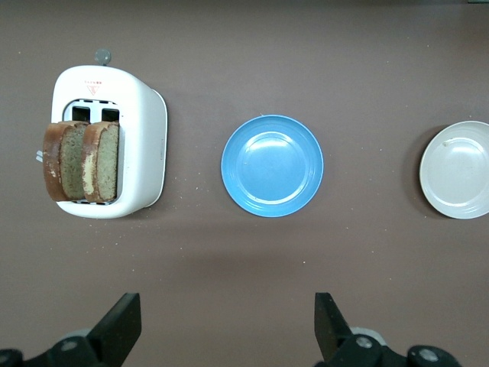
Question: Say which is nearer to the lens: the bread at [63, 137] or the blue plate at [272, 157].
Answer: The bread.

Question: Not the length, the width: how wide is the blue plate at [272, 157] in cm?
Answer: Approx. 19.7cm.

